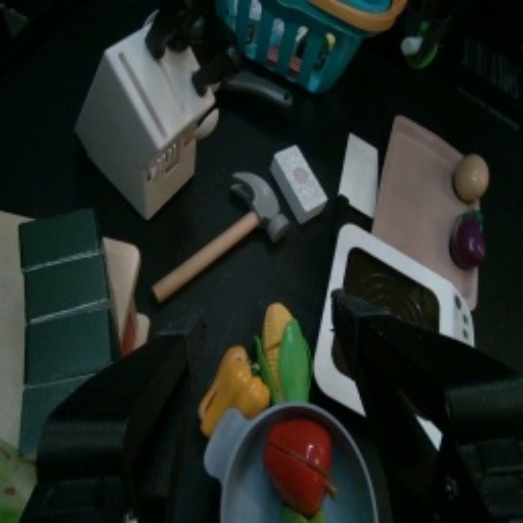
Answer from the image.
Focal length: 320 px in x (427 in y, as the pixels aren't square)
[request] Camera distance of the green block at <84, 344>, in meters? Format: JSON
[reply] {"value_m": 0.146}
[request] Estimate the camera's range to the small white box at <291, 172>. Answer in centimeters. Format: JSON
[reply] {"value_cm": 38.6}
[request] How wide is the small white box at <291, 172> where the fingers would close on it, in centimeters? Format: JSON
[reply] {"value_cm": 4.3}
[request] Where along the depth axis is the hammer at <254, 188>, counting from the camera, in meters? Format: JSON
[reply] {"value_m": 0.357}
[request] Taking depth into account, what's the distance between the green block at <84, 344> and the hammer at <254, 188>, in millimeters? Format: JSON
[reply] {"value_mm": 241}
